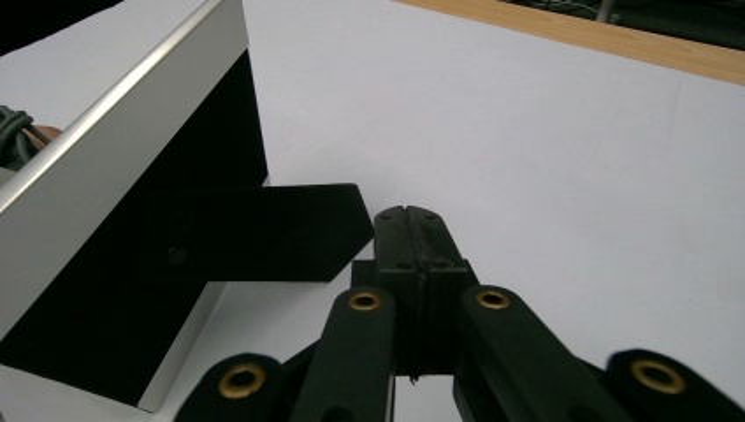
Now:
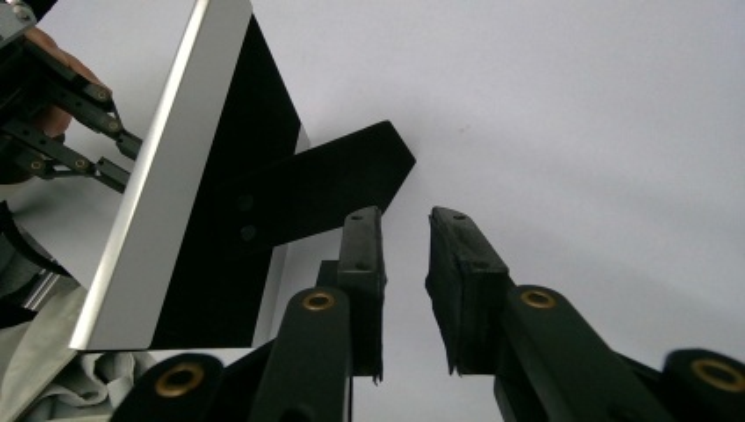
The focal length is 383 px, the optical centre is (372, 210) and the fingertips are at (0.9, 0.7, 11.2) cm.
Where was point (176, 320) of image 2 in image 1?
[48, 333]
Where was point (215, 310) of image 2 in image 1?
[107, 342]
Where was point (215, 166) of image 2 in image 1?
[160, 170]
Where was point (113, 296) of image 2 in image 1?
out of view
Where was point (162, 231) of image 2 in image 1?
[70, 213]
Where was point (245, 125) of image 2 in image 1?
[206, 145]
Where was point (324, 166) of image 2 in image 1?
[280, 209]
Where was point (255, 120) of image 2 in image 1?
[219, 146]
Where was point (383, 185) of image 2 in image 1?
[337, 249]
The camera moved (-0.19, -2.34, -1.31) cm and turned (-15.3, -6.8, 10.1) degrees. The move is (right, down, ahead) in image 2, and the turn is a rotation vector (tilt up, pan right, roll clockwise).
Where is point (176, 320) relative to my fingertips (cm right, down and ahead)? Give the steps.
Same point in image 1: (48, 333)
Lens distortion: small
With the camera's turn undone = (48, 333) rotated by (15.3, 6.8, -10.1) degrees = (149, 265)
Shift in y = 265 - 320 = -55 px
Pixels from centre = 265 - 210 = 55 px
Depth = (focal length × move down - pixels from centre × move ahead) / shift = (383 × (-2.34) - 55 × (-1.31)) / (-55) = (-896.22 - (-72.05)) / (-55) = -824.17 / (-55) = 15.0 cm
Right of the camera = (x - centre x) × depth / focal length = (176 - 372) × 15.0 / 383 = -7.7 cm
Down from the camera = (y - centre y) × depth / focal length = (320 - 210) × 15.0 / 383 = 4.3 cm
Offset = (right, down, depth) - fingertips = (-7.7, 4.3, 15.0) - (0.9, 0.7, 11.2) = (-8.6, 3.6, 3.8) cm
Between the fingers? no
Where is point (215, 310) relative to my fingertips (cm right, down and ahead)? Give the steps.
Same point in image 1: (107, 342)
Lens distortion: small
With the camera's turn undone = (107, 342) rotated by (15.3, 6.8, -10.1) degrees = (198, 265)
Shift in y = 265 - 310 = -45 px
Pixels from centre = 265 - 210 = 55 px
Depth = (focal length × move down - pixels from centre × move ahead) / shift = (383 × (-2.34) - 55 × (-1.31)) / (-45) = (-896.22 - (-72.05)) / (-45) = -824.17 / (-45) = 18.3 cm
Right of the camera = (x - centre x) × depth / focal length = (215 - 372) × 18.3 / 383 = -7.5 cm
Down from the camera = (y - centre y) × depth / focal length = (310 - 210) × 18.3 / 383 = 4.8 cm
Offset = (right, down, depth) - fingertips = (-7.5, 4.8, 18.3) - (0.9, 0.7, 11.2) = (-8.4, 4.1, 7.1) cm
Between the fingers? no
